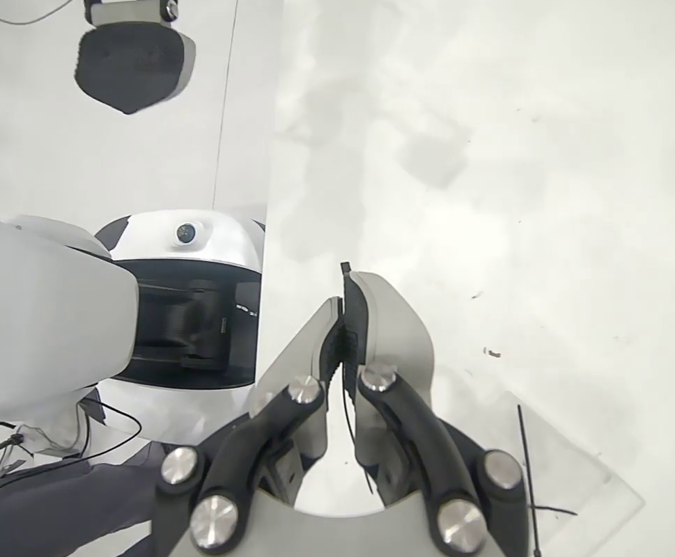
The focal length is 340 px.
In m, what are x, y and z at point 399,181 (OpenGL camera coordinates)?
(0.054, 0.082, -0.283)

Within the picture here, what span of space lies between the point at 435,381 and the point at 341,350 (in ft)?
0.507

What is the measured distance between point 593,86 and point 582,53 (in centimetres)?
2.9

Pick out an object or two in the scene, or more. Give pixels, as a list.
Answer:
- black zip tie (346,409)

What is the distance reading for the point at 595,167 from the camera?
0.754ft

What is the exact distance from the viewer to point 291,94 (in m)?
0.345

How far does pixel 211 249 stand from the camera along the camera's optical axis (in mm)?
743

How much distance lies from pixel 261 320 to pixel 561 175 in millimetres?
265

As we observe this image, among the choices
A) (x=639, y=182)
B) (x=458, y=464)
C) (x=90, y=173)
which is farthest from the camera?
(x=90, y=173)

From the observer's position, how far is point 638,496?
0.191 m

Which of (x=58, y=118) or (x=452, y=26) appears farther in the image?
(x=58, y=118)

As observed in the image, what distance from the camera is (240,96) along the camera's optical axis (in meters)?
1.272

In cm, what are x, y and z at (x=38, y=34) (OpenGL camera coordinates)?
(-170.7, 140.7, -176.8)

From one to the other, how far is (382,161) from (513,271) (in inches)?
5.46

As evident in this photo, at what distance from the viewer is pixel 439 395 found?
24.4cm

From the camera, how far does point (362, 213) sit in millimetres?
291

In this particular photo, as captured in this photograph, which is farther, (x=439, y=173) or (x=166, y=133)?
(x=166, y=133)

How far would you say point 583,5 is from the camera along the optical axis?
0.248 meters
